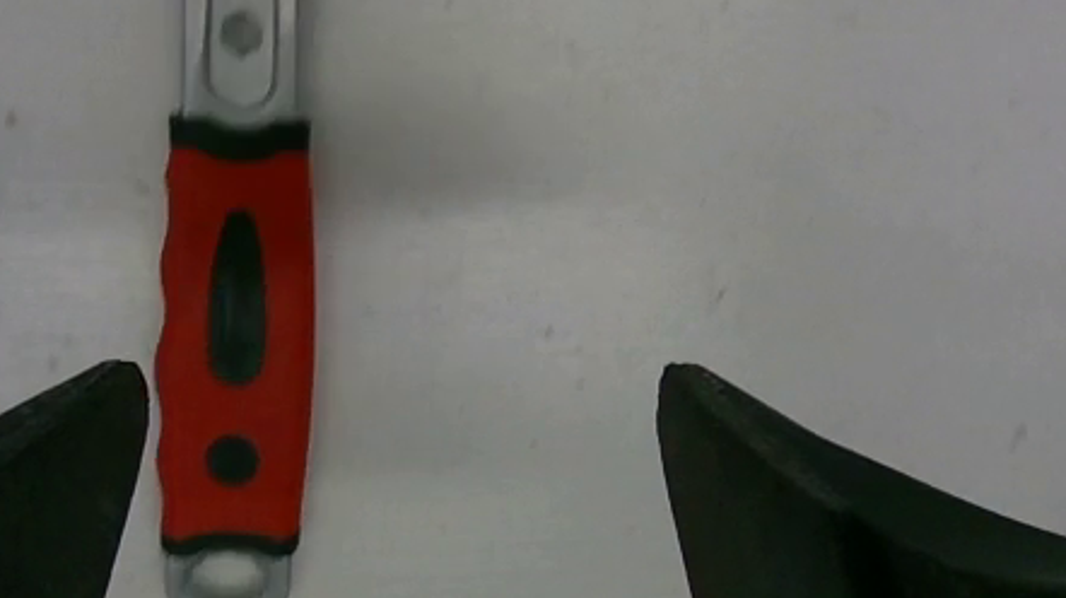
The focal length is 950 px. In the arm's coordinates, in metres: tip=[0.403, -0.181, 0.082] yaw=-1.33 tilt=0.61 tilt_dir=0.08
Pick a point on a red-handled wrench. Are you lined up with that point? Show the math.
Red-handled wrench: at (232, 341)
Where the gripper would land if lowered straight down: (375, 258)
Offset right in the image ~ -0.032 m
Offset up in the image ~ -0.014 m
Image right, in the arm's axes = (cos(yaw), sin(yaw)) = (cos(-1.33), sin(-1.33)) = (0.238, -0.971)
Image up, in the arm's axes = (-sin(yaw), cos(yaw)) = (0.971, 0.238)
Move = offset right * image right + offset up * image up = -0.032 * (0.238, -0.971) + (-0.014) * (0.971, 0.238) = (-0.021, 0.028) m
Goal = tip + move = (0.403, -0.181) + (-0.021, 0.028) = (0.382, -0.153) m
Length of the move = sqrt((-0.021)**2 + 0.028**2) = 0.035 m
Lined up (within 0.02 m)? 0.035 >= 0.02, so no
